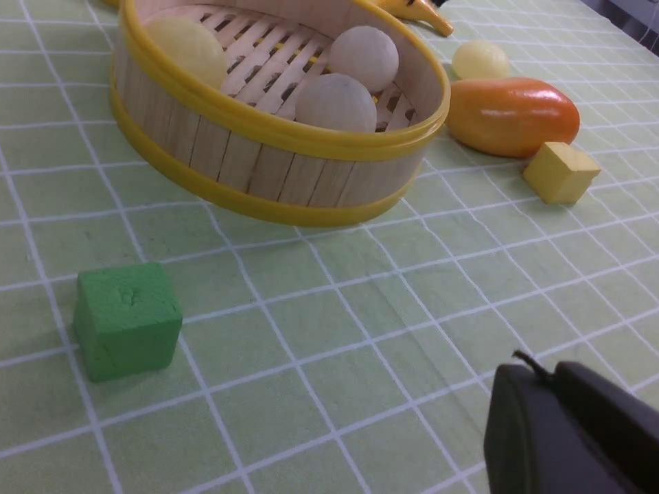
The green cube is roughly 4.6 cm across.
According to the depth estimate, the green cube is 24.9 cm from the camera.
